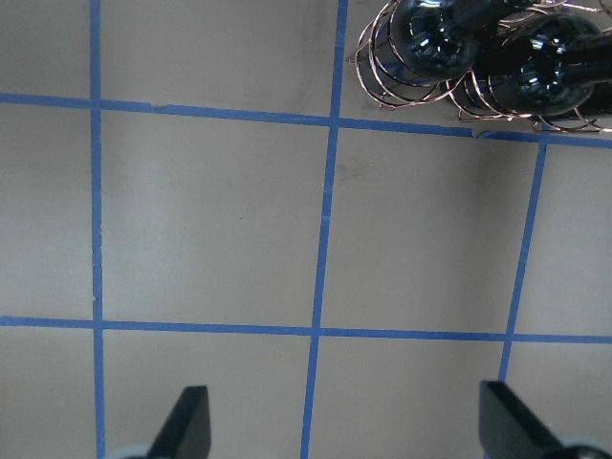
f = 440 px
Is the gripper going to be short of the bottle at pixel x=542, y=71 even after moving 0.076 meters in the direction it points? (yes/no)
Yes
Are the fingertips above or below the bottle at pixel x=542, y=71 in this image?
Below
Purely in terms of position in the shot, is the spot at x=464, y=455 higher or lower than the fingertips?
Lower
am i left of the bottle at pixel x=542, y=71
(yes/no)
Yes
